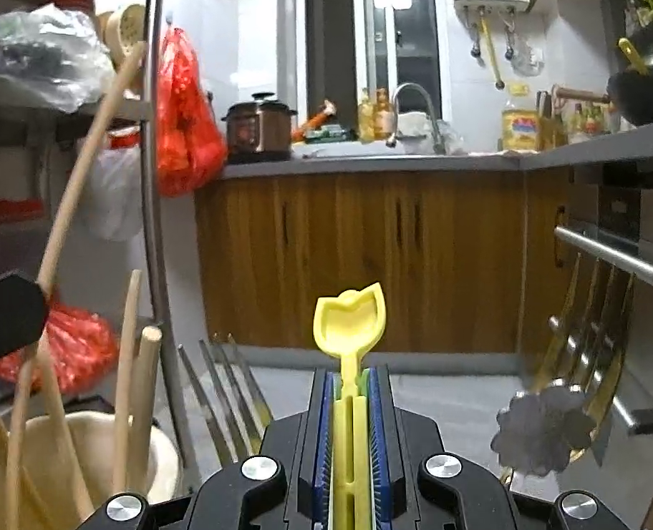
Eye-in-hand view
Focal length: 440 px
**Depth to the yellow plastic utensil at pixel 353,447, please.**
0.10 meters.

**Say whether the point at 39,247 is located less than 0.3 meters from the camera that shot this. Answer yes or no.**
No

**What's the distance from my viewpoint to the point at 460,24?**
I'd estimate 1.78 meters.

**Quick one: depth of the point at 136,13?**
Roughly 1.07 meters.

